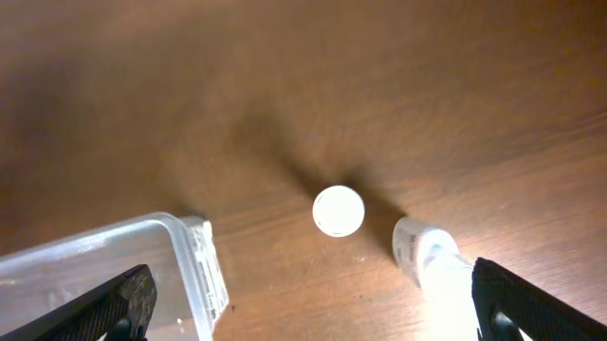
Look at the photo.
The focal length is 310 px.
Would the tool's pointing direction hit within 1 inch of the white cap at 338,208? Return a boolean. False
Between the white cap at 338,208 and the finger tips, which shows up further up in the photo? The white cap at 338,208.
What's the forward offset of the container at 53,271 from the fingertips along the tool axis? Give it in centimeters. 20.4 centimeters.
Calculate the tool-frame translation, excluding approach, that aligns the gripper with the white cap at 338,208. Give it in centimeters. Right: 2.5 centimeters; down: 4.1 centimeters.
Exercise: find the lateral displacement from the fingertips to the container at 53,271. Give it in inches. Left: 11.6 inches.
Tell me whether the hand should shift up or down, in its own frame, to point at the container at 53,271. Down.
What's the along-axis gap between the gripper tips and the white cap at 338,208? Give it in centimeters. 10.9 centimeters.
